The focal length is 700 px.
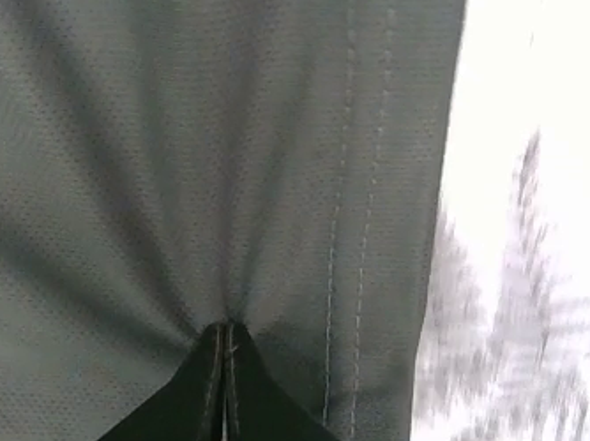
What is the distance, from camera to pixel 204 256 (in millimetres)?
135

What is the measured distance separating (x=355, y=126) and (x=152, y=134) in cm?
3.6

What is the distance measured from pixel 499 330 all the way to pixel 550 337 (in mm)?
13

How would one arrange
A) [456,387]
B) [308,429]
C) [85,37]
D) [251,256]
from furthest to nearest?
1. [456,387]
2. [251,256]
3. [85,37]
4. [308,429]

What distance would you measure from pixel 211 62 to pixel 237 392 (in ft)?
0.182

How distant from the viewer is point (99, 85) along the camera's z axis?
0.118 m

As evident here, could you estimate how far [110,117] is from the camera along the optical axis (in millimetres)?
121

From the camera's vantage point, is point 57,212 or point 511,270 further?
point 511,270

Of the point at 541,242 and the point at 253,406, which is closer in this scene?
the point at 253,406

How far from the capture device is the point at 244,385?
0.339 ft

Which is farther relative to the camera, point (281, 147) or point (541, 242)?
point (541, 242)

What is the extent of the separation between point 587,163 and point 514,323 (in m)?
0.039

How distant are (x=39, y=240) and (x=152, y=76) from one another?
0.128ft

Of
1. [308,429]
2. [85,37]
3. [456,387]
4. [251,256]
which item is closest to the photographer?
[308,429]

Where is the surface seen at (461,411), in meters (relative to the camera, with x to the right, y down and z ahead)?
(0.040, 0.046, 0.170)

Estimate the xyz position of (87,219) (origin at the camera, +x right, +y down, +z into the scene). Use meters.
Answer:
(-0.039, 0.000, 0.128)

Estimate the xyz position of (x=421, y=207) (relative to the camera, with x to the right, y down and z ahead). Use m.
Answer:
(0.024, -0.002, 0.136)

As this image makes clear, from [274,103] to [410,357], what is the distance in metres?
0.065

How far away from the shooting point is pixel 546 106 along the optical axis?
13.2cm

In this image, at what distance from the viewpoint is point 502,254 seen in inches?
5.81

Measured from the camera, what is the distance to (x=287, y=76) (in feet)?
0.399

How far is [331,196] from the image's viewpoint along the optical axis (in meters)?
0.132

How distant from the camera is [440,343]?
158 millimetres
